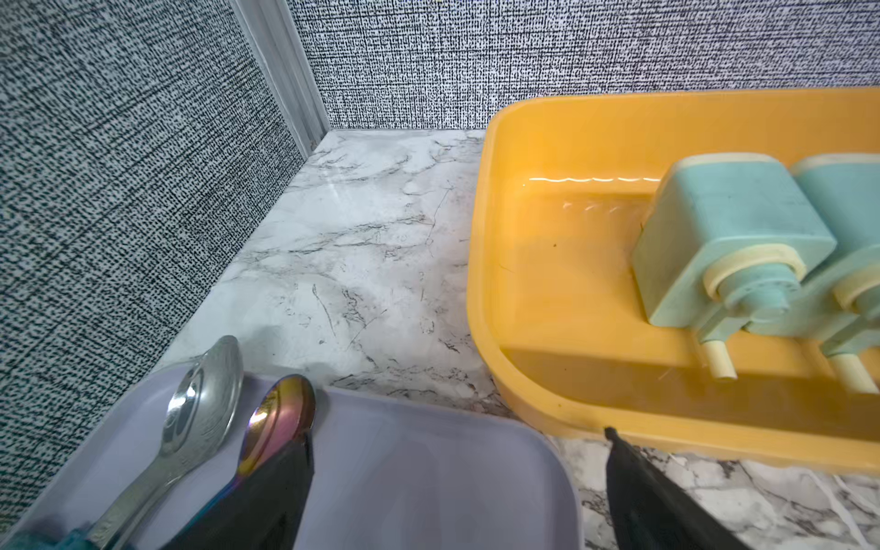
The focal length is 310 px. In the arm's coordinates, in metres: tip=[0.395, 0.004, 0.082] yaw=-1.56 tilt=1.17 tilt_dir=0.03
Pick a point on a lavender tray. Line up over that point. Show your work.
Lavender tray: pixel (428, 481)
Spot straight below the gripper: (459, 491)
Gap right in the picture ≈ -0.015 m
Gap up in the picture ≈ 0.004 m
Picture right, in the arm's axes = (cos(yaw), sin(yaw)) = (cos(-1.56), sin(-1.56)) = (0.011, -1.000)
Picture up, in the arm's axes = (-sin(yaw), cos(yaw)) = (1.000, 0.011)
Move = gap right × picture right + gap up × picture up = -0.015 × (0.011, -1.000) + 0.004 × (1.000, 0.011) = (0.004, 0.015) m
New position = tip + move = (0.395, 0.004) + (0.004, 0.015) = (0.399, 0.019) m
Length of the move = √(0.004² + 0.015²) = 0.016 m
Lined up before the move (within 0.02 m)? 0.016 < 0.02, so yes
